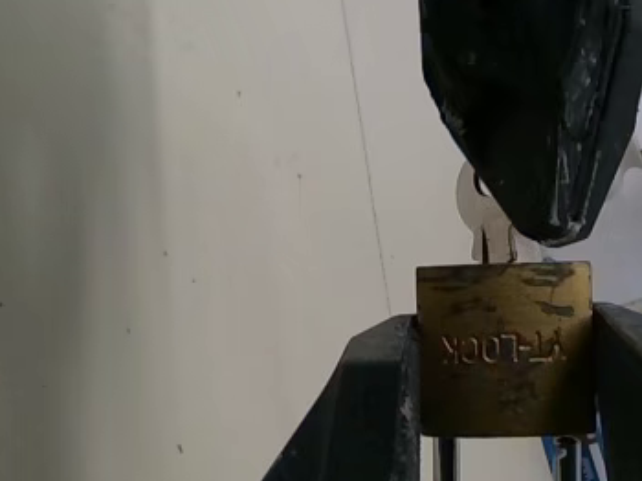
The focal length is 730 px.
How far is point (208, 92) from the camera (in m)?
0.291
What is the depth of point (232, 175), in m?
0.287
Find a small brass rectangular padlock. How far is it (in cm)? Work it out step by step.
Pixel: (505, 331)
Edge pixels: (503, 265), (507, 436)
Size in pixels = sqrt((507 - 503)^2 + (436 - 265)^2) = 171 px
Actual size ≈ 2.3 cm
Distance = focal length * actual size / size in pixels = 730 * 2.3 / 171 = 9.8 cm
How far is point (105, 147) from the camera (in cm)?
22.6
